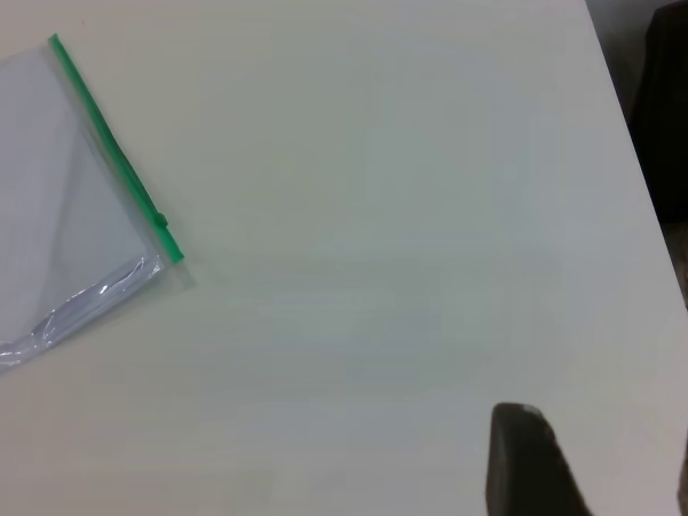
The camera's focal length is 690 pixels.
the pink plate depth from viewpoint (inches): not in frame
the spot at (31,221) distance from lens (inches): 22
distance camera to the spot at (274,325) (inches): 21
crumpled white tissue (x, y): crumpled white tissue not visible
